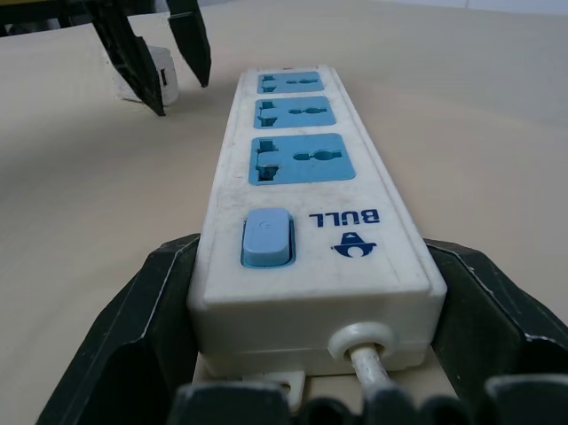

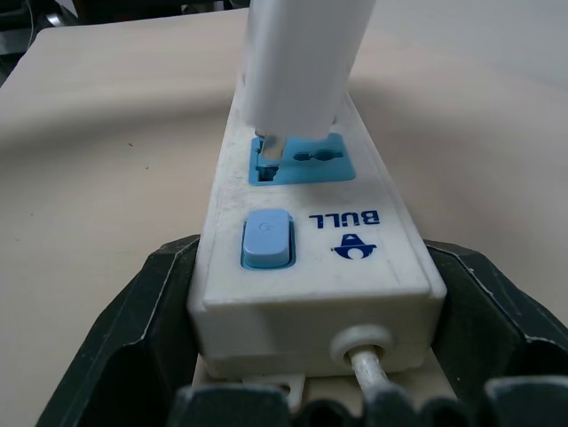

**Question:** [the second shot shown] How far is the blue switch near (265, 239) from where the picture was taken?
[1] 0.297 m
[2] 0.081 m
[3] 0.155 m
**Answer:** [2] 0.081 m

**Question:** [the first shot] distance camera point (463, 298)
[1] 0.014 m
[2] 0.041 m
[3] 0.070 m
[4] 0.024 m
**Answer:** [3] 0.070 m

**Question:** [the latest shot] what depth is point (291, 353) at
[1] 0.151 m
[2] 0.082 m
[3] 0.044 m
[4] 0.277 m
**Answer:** [2] 0.082 m

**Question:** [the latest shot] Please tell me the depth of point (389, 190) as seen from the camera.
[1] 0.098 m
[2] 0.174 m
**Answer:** [1] 0.098 m

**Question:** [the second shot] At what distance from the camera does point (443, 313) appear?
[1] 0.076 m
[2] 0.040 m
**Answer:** [1] 0.076 m

